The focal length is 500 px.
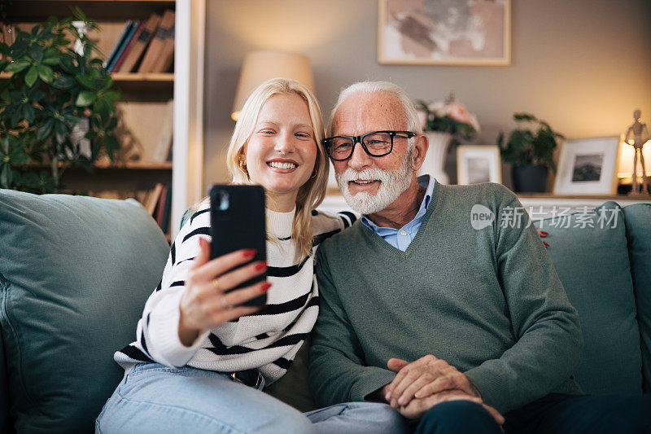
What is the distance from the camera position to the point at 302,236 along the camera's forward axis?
120cm

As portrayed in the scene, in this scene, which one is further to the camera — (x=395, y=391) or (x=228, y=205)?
(x=395, y=391)

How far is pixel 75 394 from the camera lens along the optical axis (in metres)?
0.95

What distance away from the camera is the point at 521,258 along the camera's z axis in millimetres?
1148

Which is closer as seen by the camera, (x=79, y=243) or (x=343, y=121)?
(x=79, y=243)

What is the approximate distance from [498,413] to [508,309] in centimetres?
32

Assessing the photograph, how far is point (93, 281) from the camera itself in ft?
3.43

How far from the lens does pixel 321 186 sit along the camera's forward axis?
1.30 metres

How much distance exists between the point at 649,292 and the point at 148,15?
2.76m

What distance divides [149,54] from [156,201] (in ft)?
2.55

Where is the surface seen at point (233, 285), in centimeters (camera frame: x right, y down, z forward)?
(-13, 10, 72)

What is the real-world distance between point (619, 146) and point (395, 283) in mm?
2032

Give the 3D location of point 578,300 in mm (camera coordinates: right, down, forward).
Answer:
(680, 226, 1352)

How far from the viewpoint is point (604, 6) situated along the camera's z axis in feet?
9.46

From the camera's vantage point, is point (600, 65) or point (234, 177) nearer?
point (234, 177)

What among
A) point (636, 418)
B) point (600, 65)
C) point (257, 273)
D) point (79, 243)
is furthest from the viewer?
point (600, 65)

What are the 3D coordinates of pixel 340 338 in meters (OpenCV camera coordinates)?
(0.04, 0.29, 1.18)

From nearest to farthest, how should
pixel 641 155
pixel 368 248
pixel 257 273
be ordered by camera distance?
1. pixel 257 273
2. pixel 368 248
3. pixel 641 155

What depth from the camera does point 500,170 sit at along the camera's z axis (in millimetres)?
2602

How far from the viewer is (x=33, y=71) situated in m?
2.17

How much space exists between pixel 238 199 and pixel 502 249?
70cm

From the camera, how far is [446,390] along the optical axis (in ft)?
3.03

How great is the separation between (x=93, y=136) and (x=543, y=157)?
226cm
